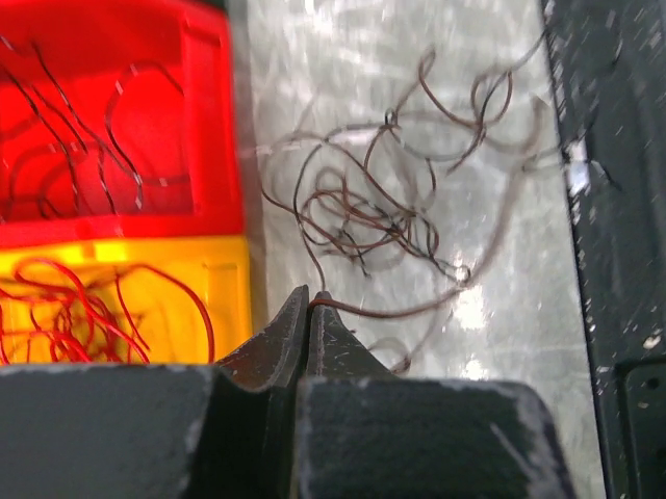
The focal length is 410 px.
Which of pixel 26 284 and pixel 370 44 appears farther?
pixel 370 44

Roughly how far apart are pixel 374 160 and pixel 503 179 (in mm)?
77

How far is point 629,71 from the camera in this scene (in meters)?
0.231

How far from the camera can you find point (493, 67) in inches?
9.42

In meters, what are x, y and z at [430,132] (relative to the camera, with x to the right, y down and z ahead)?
(0.059, -0.072, 0.243)

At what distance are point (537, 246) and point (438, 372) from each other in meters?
0.095

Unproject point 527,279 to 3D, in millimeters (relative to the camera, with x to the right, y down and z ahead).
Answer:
(116, 16, 241)

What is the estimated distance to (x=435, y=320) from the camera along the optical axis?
245 mm

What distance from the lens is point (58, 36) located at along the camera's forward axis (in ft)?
0.687

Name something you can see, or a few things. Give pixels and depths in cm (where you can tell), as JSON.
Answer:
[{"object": "orange tray", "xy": [224, 276], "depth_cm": 21.4}, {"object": "table", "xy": [343, 52], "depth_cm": 24.6}, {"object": "red tray", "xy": [213, 125], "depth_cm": 21.4}, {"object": "dark brown cable", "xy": [385, 314]}]

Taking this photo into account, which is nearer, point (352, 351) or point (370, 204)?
point (352, 351)

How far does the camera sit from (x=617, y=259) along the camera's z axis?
23.4cm

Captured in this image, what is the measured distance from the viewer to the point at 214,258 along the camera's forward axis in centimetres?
21.0

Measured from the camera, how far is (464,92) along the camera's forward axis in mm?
241

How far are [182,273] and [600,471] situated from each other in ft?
0.879

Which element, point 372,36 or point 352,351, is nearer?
point 352,351

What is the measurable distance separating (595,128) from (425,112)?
0.099m

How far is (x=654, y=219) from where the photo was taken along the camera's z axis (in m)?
0.231
